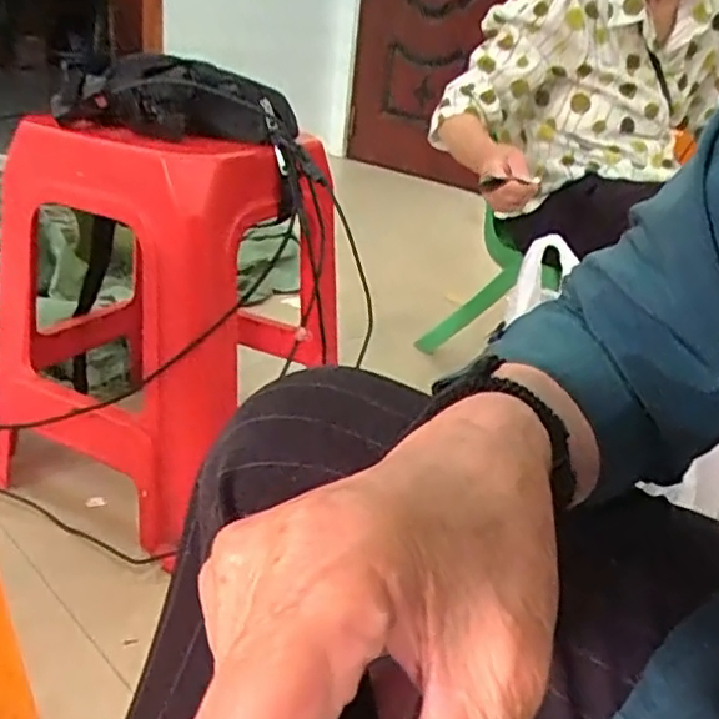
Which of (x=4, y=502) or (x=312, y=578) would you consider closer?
(x=312, y=578)

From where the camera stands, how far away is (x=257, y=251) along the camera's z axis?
1.657 meters

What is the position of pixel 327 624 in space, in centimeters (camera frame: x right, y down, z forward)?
(-0.5, 4.5, 12.7)

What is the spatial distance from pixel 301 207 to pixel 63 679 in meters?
0.568

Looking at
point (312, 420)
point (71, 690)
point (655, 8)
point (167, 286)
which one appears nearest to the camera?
point (312, 420)

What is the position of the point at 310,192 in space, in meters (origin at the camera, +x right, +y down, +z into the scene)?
(-0.058, -0.197, 0.876)

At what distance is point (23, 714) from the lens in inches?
22.48

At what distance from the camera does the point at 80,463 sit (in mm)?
1036

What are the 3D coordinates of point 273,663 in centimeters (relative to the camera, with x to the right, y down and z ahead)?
(-1.4, 5.0, 12.2)

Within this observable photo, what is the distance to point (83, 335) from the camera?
3.559 feet

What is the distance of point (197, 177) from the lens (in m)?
0.757

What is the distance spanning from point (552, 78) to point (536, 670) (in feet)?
3.691

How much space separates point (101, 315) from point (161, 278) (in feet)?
0.764

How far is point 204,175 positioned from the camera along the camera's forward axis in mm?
758

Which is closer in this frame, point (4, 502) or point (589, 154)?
point (4, 502)

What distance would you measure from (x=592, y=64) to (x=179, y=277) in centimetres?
70.5

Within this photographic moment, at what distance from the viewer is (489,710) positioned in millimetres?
141

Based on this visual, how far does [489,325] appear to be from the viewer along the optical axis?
1417 millimetres

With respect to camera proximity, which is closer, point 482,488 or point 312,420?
point 482,488

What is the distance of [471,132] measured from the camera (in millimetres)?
1128

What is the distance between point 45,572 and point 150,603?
15.1 cm

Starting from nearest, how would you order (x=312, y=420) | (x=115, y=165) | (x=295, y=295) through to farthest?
(x=312, y=420) < (x=115, y=165) < (x=295, y=295)

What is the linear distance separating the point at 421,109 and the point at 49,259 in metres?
1.237
